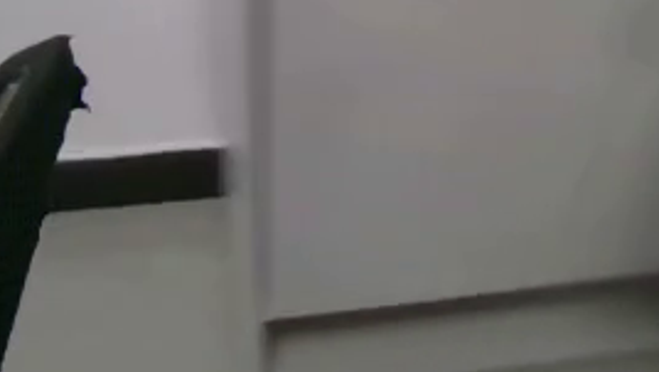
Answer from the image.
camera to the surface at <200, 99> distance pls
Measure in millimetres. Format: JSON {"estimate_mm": 771}
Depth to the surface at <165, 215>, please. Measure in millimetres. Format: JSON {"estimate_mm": 829}
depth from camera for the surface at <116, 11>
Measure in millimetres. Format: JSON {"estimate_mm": 686}
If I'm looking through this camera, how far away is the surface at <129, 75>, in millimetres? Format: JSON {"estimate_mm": 734}
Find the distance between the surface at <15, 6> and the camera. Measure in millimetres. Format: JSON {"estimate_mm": 663}
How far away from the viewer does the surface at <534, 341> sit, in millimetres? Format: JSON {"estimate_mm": 768}
